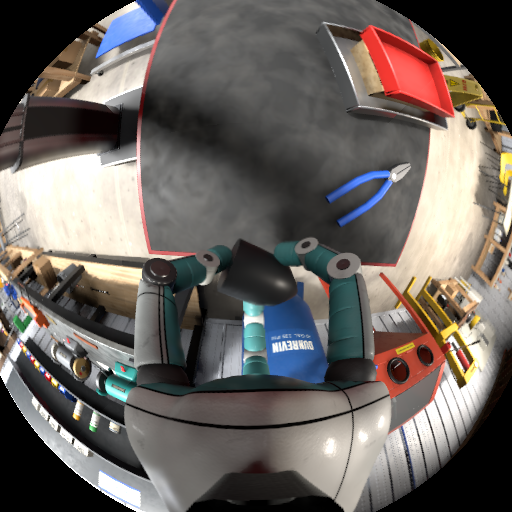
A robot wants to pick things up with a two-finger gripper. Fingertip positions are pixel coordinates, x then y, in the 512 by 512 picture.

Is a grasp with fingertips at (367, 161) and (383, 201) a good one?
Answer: Yes

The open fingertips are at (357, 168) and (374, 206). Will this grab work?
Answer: Yes

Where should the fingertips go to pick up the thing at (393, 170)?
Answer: [[363, 162], [376, 209]]

